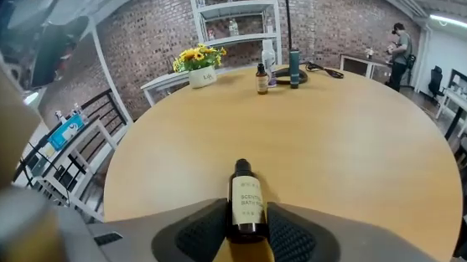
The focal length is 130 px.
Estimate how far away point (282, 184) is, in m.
0.14
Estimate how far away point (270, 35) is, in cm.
132.2
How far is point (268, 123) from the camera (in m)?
0.23
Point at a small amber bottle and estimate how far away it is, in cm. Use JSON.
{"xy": [262, 78], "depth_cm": 32.0}
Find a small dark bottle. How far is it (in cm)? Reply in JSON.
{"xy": [246, 221], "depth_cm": 8.9}
